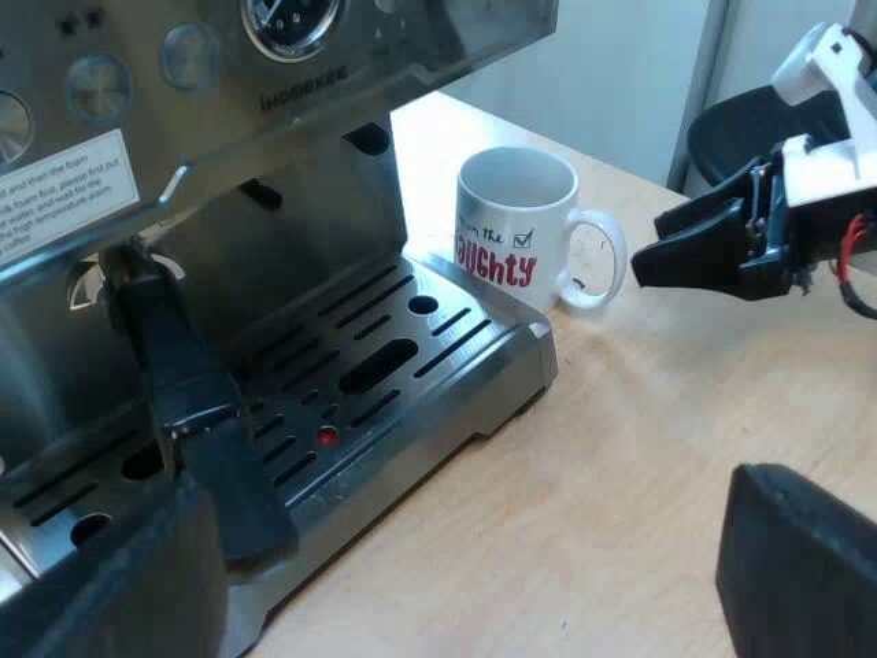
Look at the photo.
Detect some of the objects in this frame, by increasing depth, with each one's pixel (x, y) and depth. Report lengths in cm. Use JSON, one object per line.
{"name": "black portafilter", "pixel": [196, 405], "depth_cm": 24.2}
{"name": "silver espresso machine", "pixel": [225, 359], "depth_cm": 46.2}
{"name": "white mug", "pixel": [518, 211], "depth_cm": 51.4}

